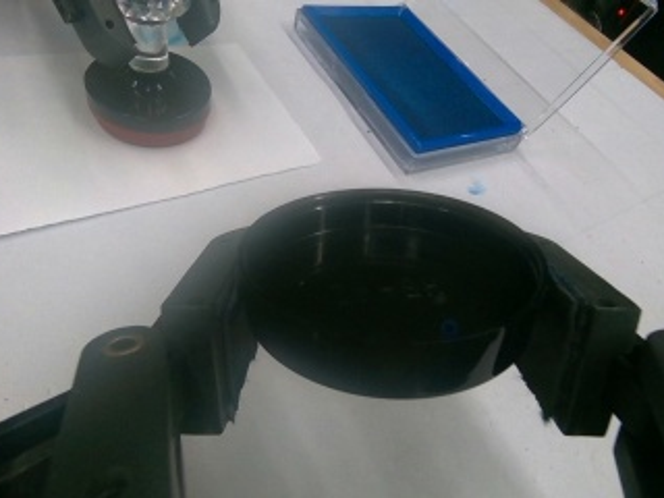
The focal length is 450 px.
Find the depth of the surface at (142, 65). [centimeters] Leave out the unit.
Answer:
19.2
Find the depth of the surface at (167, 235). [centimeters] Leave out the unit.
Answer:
17.6
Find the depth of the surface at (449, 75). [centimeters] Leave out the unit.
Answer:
27.7
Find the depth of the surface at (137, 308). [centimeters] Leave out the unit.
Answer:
15.6
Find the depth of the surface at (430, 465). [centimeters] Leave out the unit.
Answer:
14.9
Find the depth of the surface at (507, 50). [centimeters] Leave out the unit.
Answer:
35.6
